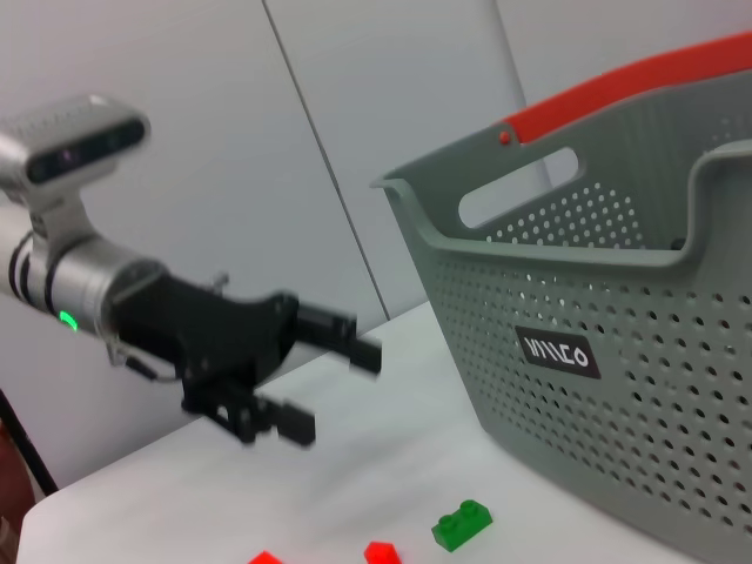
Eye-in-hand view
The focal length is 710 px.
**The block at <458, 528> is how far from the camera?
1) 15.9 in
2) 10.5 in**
1) 15.9 in

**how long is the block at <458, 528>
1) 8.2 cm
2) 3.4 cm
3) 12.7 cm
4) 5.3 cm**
2) 3.4 cm

